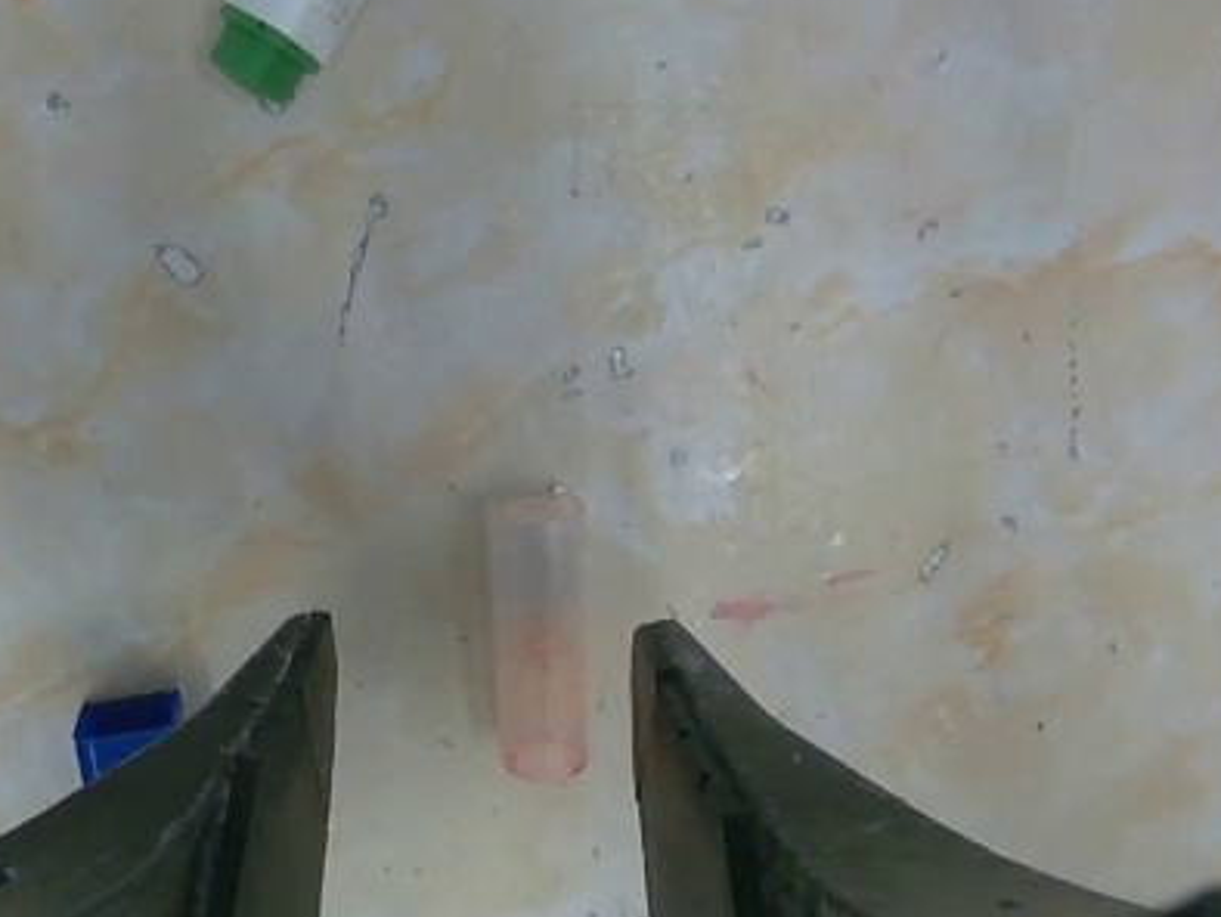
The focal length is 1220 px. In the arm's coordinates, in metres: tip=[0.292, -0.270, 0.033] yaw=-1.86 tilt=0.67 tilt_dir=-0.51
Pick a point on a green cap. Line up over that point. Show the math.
Green cap: at (252, 48)
Spot straight below the gripper: (469, 604)
Gap right in the image ≈ -0.026 m
Gap up in the image ≈ 0.071 m
Image right, in the arm's axes = (cos(yaw), sin(yaw)) = (cos(-1.86), sin(-1.86)) = (-0.285, -0.958)
Image up, in the arm's axes = (-sin(yaw), cos(yaw)) = (0.958, -0.285)
Move = gap right × image right + gap up × image up = -0.026 × (-0.285, -0.958) + 0.071 × (0.958, -0.285) = (0.075, 0.005) m
Target = tip + move = (0.292, -0.270) + (0.075, 0.005) = (0.367, -0.265) m
Distance to move = √(0.075² + 0.005²) = 0.075 m
Lined up already (within 0.02 m)? 0.075 ≥ 0.02, so no
